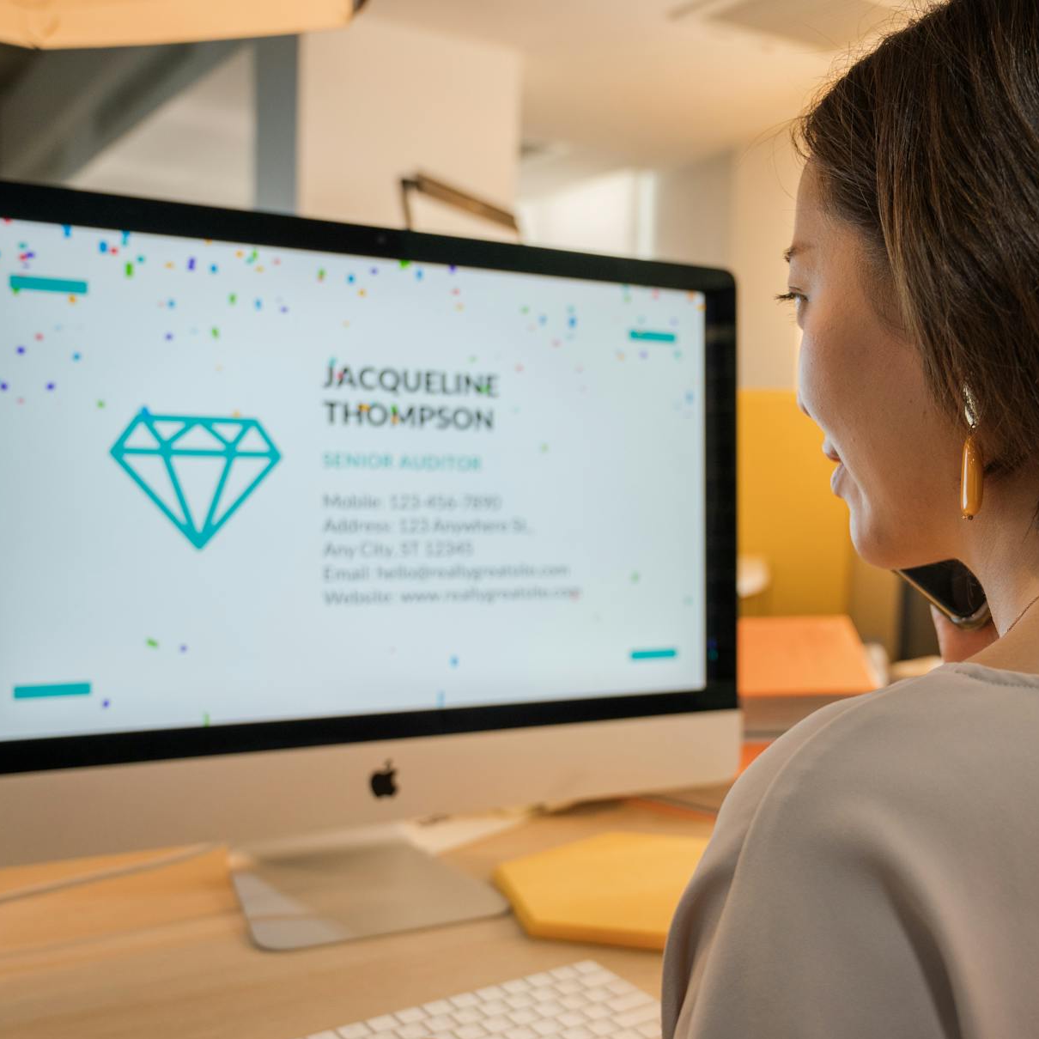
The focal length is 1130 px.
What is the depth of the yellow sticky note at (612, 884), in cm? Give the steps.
Edge pixels: (493, 875), (682, 895)
Physical span ≈ 14.5 cm
Span in the image = √((682 - 493)² + (895 - 875)²) = 190 px
Distance from the camera = focal length × physical span / span in the image = 1130 × 14.5 / 190 = 86.2 cm
